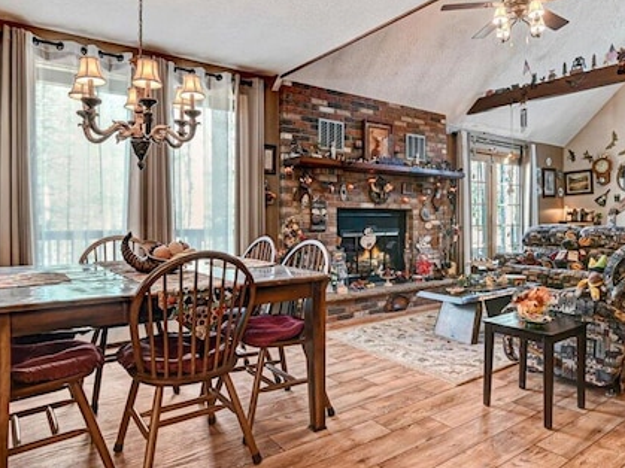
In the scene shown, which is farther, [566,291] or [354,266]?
[354,266]

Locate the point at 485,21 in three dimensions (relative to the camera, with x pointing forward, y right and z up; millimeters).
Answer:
(5283, 2098, 2579)

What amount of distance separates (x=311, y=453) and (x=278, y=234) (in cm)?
297

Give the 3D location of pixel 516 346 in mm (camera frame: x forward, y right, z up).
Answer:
(3458, 1587, -871)

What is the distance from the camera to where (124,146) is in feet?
13.5

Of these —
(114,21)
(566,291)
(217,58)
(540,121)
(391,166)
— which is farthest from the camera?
(540,121)

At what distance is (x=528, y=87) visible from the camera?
5905mm

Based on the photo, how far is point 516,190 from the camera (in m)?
7.75

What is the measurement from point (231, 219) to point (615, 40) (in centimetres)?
623

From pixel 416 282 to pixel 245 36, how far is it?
3.42 meters

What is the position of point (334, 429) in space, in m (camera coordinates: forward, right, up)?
(2.47, 0.13, -1.03)

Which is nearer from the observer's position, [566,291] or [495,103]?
[566,291]

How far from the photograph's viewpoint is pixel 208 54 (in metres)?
4.30

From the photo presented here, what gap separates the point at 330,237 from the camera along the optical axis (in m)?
5.37

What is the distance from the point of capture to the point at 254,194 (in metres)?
4.73

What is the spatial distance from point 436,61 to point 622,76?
2.20 m

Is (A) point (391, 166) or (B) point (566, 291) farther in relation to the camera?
(A) point (391, 166)

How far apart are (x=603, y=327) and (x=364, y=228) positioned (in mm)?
3364

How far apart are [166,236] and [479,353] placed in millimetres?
2855

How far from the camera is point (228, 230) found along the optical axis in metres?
4.66

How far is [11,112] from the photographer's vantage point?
370 centimetres

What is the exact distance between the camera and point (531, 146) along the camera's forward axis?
7718 mm

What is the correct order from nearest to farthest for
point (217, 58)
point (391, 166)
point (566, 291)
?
point (566, 291) < point (217, 58) < point (391, 166)
